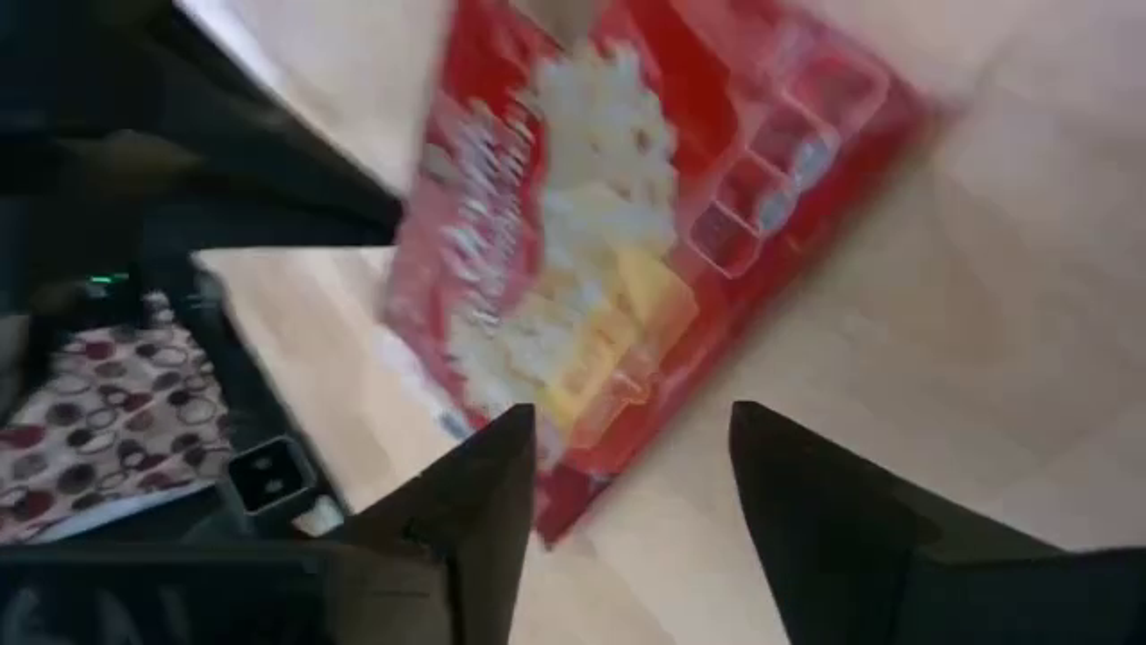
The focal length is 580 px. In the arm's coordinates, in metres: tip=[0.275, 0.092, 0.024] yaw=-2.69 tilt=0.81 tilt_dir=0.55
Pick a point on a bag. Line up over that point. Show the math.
Bag: pixel (591, 289)
Where the gripper would land: (706, 380)
Offset right in the picture ≈ -0.030 m
Offset up in the picture ≈ 0.014 m
Picture right, in the arm's axes = (cos(yaw), sin(yaw)) = (cos(-2.69), sin(-2.69)) = (-0.900, -0.436)
Picture up, in the arm's axes = (-sin(yaw), cos(yaw)) = (0.436, -0.900)
Move = offset right × picture right + offset up × picture up = -0.030 × (-0.900, -0.436) + 0.014 × (0.436, -0.900) = (0.033, 0.000) m
New position = tip + move = (0.275, 0.092) + (0.033, 0.000) = (0.308, 0.092) m
Distance to move = √(0.033² + 0.000²) = 0.033 m
Lined up before the move (within 0.02 m)? 0.033 ≥ 0.02, so no
